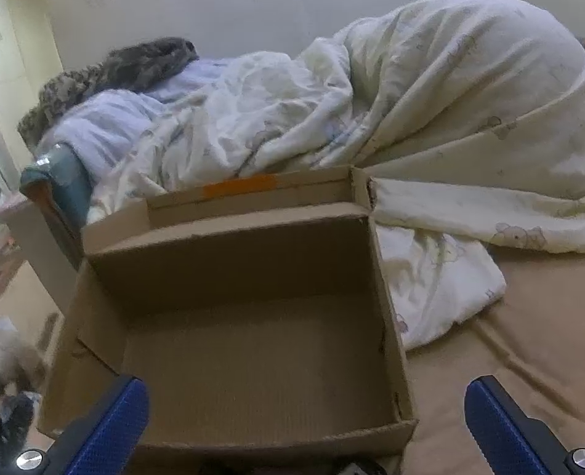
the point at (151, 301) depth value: 39.4 cm
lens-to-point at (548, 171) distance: 42.3 cm
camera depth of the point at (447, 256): 38.6 cm
